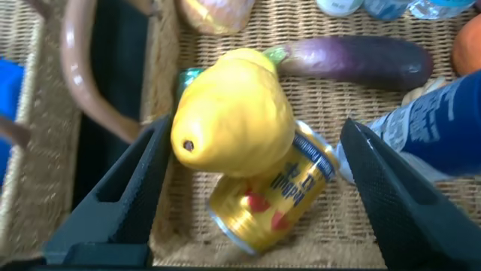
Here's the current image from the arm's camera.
I'd like to know the width of the eggplant. 4.1 centimeters
The eggplant, length end to end? 14.2 centimeters
Work out whether the yellow can or the blue packet is the more distant one. the yellow can
